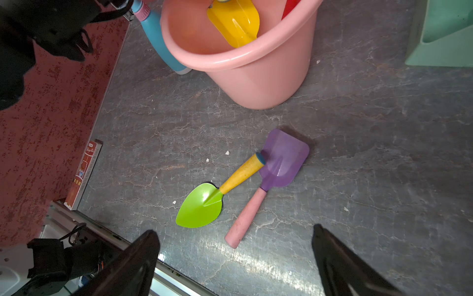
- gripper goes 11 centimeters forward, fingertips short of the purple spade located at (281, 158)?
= yep
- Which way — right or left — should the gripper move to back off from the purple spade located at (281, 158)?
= left
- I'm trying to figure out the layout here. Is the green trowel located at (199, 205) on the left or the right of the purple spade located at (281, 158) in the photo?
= left
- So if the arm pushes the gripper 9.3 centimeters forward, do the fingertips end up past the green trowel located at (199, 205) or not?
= nope
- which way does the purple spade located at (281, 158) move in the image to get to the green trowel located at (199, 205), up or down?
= down
